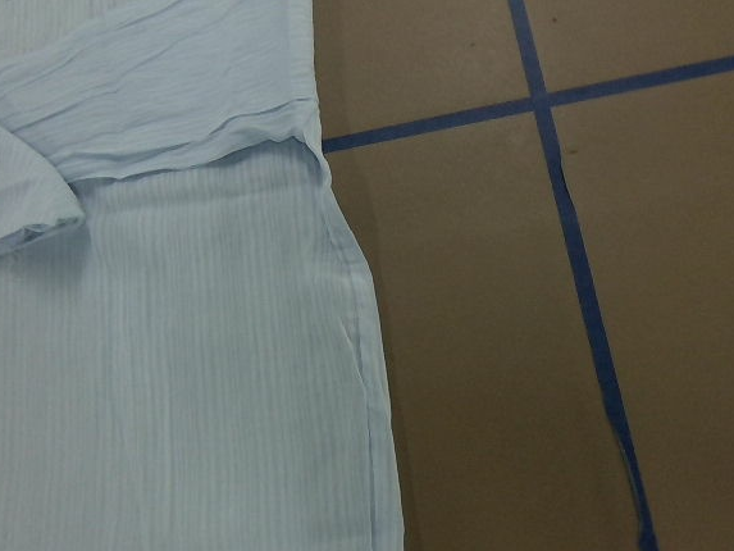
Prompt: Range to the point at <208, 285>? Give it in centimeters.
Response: 36.9 cm

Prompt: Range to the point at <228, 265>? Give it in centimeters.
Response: 37.0 cm

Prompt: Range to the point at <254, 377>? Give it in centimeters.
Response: 34.7 cm

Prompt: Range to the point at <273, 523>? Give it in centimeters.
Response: 32.1 cm

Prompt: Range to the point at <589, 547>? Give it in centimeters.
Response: 29.3 cm

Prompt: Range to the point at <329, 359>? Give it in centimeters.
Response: 34.1 cm

